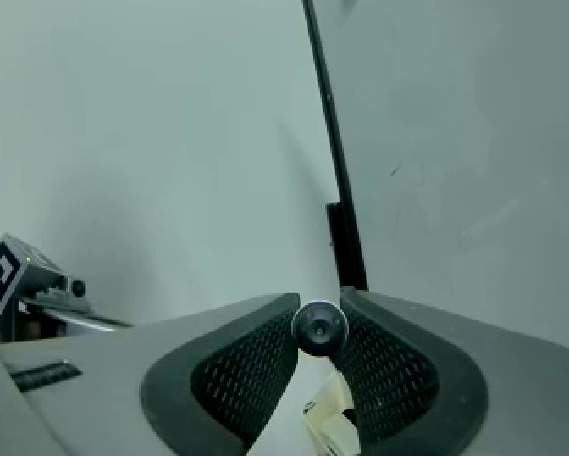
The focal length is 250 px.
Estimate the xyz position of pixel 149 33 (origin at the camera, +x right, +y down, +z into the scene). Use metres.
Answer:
(-0.403, -0.513, 0.551)

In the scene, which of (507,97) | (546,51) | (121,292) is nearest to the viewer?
(546,51)

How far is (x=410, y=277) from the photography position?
20.2cm

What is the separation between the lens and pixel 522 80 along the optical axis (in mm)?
81

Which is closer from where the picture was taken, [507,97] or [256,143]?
[507,97]

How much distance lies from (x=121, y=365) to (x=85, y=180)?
0.668m

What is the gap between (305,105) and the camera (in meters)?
0.720

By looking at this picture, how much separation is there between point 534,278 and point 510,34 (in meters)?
0.135

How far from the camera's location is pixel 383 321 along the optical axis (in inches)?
3.19

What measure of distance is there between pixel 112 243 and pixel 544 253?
72.1 cm

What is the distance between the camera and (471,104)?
11.3 cm

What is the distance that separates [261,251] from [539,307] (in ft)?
2.051

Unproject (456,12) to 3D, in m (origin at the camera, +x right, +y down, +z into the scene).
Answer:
(0.102, -0.124, 0.096)

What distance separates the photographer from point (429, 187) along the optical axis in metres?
0.161

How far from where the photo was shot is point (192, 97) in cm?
61.0

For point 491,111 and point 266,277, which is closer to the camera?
point 491,111

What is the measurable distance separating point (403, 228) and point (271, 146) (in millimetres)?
563

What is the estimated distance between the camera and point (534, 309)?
10.9 centimetres

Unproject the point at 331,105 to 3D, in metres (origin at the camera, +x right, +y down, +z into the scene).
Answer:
(0.048, -0.128, 0.246)

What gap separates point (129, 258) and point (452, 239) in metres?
0.652

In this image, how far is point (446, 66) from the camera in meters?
0.118

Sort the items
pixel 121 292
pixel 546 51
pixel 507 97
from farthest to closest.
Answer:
pixel 121 292 > pixel 507 97 > pixel 546 51

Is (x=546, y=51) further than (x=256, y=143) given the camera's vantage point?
No
